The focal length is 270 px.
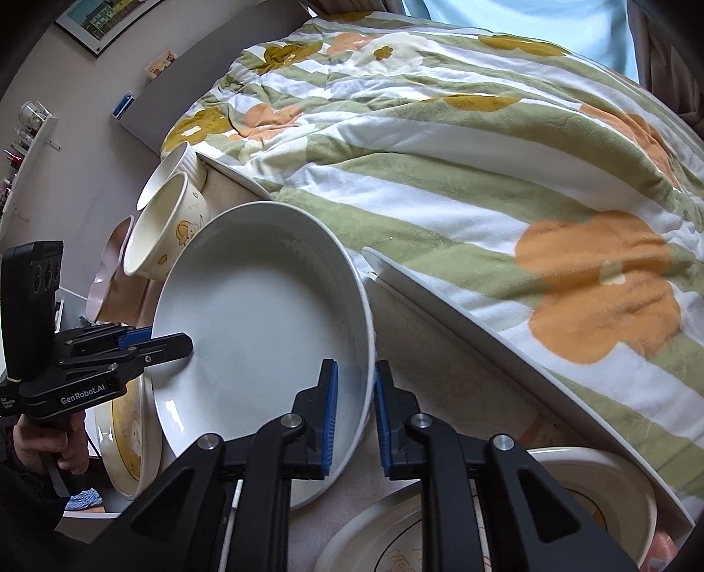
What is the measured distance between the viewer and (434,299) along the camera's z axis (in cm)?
10.4

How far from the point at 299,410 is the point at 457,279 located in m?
0.274

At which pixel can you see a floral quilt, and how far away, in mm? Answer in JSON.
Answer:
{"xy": [484, 154], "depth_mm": 321}

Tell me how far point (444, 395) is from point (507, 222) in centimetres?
29.4

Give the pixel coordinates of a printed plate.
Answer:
(396, 541)

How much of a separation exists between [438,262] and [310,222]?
0.790ft

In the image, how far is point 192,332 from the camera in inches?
6.50

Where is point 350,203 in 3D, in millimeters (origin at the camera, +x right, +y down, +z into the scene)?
(-5, -155, 420)

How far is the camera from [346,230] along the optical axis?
0.404 m

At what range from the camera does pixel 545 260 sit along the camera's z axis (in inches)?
10.45

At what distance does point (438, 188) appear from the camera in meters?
0.360

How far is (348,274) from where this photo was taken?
0.120 m

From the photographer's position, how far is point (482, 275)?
0.295 metres

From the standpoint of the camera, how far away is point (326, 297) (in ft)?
0.445

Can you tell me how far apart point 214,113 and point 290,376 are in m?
1.074

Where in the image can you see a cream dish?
[603,497]

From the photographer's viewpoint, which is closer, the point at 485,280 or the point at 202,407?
the point at 202,407

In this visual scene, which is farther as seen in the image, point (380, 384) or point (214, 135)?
point (214, 135)

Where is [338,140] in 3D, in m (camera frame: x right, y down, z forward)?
(-0.027, -0.301, 0.449)

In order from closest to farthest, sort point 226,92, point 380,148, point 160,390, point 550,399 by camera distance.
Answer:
1. point 550,399
2. point 160,390
3. point 380,148
4. point 226,92
